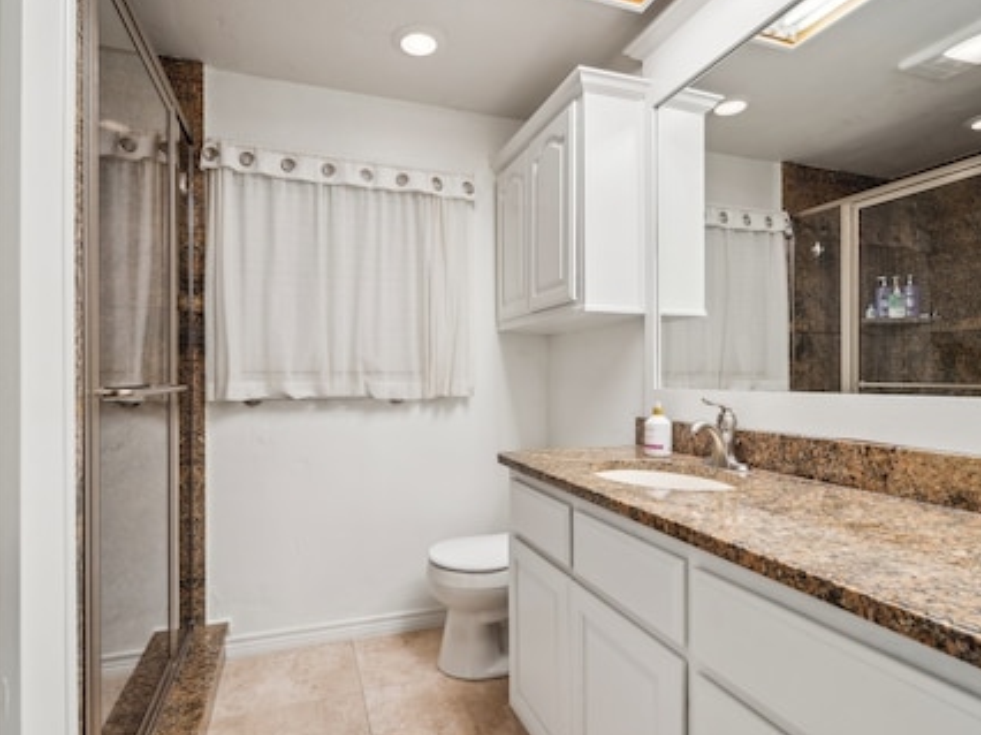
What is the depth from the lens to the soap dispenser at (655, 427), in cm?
169.0
